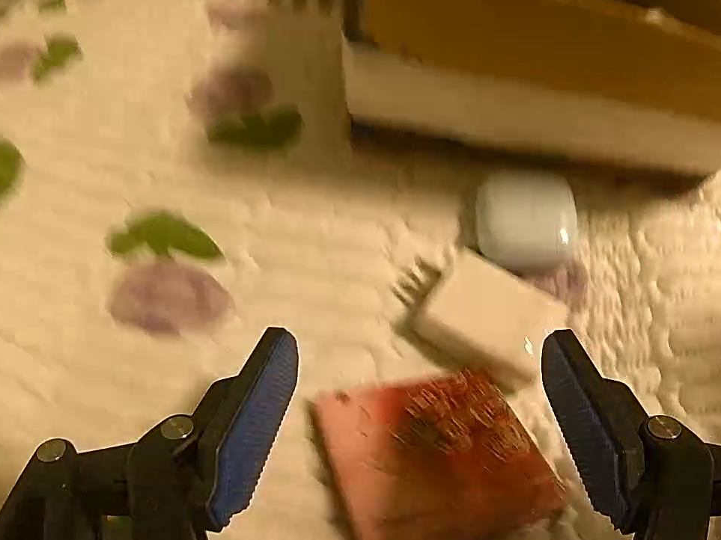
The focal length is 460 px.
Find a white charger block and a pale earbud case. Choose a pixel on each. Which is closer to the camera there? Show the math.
White charger block: at (484, 324), depth ≈ 17.0 cm
Pale earbud case: at (525, 221), depth ≈ 20.0 cm
Comparison: 17.0 < 20.0
Closer: white charger block
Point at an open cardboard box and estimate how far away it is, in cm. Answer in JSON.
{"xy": [555, 44], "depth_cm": 15.5}
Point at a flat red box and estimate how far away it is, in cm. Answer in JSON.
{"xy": [442, 463], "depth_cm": 13.0}
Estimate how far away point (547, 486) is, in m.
0.129
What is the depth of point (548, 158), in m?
0.218
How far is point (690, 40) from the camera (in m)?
0.144
